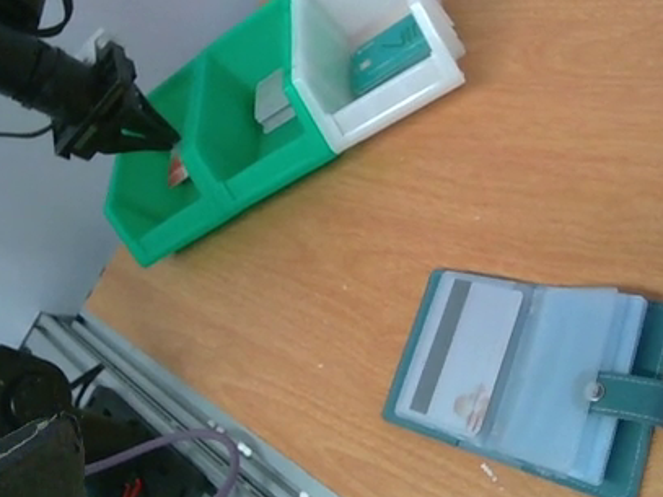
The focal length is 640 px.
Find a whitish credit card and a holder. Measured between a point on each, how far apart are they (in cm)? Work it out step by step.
Whitish credit card: at (466, 354), depth ≈ 37.5 cm
Holder: at (540, 380), depth ≈ 33.7 cm
Gap in the image plane ≈ 3.4 cm
Depth gap = 37.5 − 33.7 = 3.8 cm
Total distance = √(gap in the image plane² + depth gap²) = √(3.4² + 3.8²) = 5.1 cm
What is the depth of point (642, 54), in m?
0.412
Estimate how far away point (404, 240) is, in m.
0.463
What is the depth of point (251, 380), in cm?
49.5
